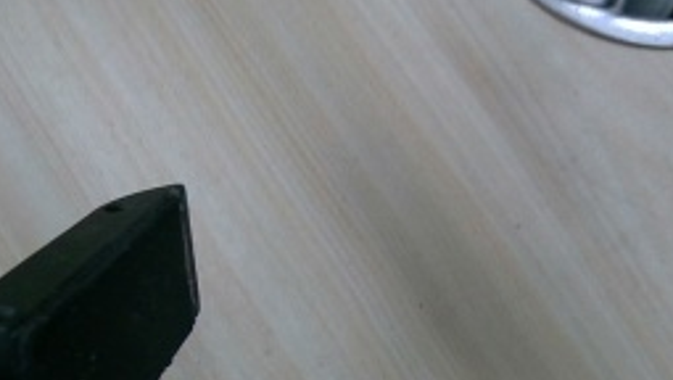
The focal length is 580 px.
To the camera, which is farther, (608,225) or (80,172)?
(80,172)

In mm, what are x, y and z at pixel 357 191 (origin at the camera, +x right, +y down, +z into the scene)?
(8, 0, 201)

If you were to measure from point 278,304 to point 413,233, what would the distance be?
2.04 inches

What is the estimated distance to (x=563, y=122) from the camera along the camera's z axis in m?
0.19

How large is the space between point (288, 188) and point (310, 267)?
1.11 inches

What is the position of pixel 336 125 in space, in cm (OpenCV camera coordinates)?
(0.1, -2.3, 20.3)

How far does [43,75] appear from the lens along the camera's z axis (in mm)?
217

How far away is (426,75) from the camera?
0.20m

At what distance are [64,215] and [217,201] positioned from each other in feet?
0.17

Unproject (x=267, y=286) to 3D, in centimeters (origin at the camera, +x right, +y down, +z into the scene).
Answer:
(-2.2, 3.3, 20.3)

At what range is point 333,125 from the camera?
204mm

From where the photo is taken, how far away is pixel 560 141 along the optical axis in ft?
0.64

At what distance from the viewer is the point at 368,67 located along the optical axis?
203mm

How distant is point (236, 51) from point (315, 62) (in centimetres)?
2.8

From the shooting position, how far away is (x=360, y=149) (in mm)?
202

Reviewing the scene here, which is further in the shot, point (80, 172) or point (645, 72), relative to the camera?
point (80, 172)

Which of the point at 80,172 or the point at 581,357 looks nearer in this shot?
the point at 581,357

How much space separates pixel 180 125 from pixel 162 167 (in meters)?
0.02

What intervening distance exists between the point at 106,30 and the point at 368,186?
0.356 ft

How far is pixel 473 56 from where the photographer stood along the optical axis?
0.20m

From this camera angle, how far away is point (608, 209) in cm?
19.1
